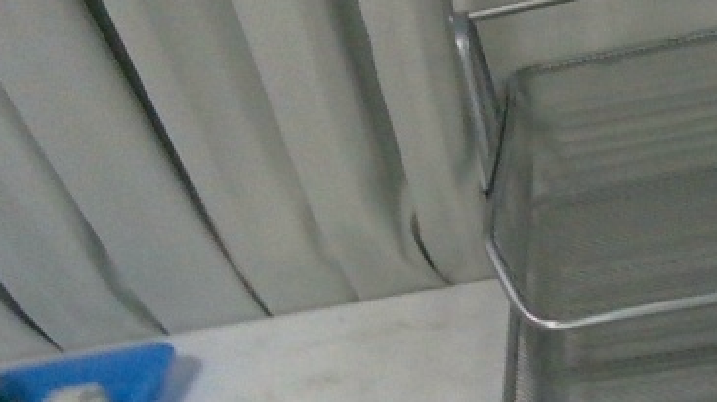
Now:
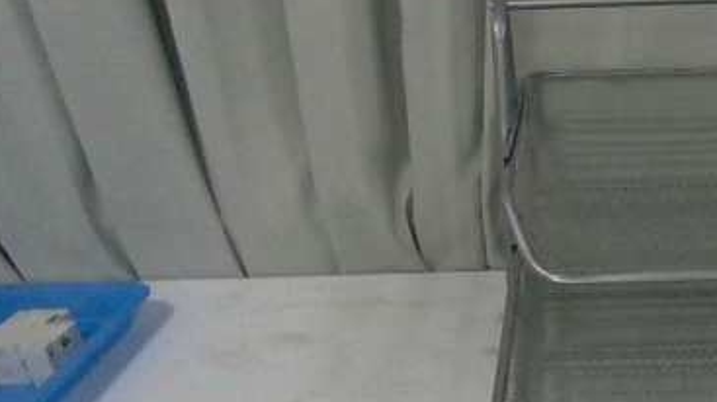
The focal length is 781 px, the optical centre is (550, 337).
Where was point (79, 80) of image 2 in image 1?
[68, 154]
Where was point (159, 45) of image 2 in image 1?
[136, 107]
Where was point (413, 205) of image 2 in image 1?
[418, 223]
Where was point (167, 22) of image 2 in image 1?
[140, 82]
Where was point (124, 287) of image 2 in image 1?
[149, 350]
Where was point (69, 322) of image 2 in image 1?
[98, 399]
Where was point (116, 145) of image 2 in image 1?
[117, 211]
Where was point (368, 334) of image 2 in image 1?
[391, 366]
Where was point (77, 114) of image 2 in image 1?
[73, 186]
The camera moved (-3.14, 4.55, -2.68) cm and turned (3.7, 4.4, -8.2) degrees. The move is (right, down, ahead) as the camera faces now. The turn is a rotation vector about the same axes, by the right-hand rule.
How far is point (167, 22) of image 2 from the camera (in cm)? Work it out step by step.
Match in image 1: (140, 82)
Lens distortion: small
With the camera's turn undone = (140, 82) rotated by (-3.7, -4.4, 8.2) degrees = (109, 66)
Disparity in x = 109 − 167 = -58 px
Pixels from centre = 109 − 550 = -441 px
Depth = (focal length × move right − pixels from centre × move ahead) ÷ disparity = (781 × (-3.14) − (-441) × (-2.68)) ÷ (-58) = (-2452.34 − 1181.88) ÷ (-58) = -3634.22 ÷ (-58) = 62.7 cm
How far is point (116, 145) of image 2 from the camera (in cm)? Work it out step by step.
Match in image 1: (117, 211)
Lens distortion: small
With the camera's turn undone = (117, 211) rotated by (-3.7, -4.4, 8.2) degrees = (61, 191)
Disparity in x = 61 − 116 = -55 px
Pixels from centre = 61 − 550 = -489 px
Depth = (focal length × move right − pixels from centre × move ahead) ÷ disparity = (781 × (-3.14) − (-489) × (-2.68)) ÷ (-55) = (-2452.34 − 1310.52) ÷ (-55) = -3762.86 ÷ (-55) = 68.4 cm
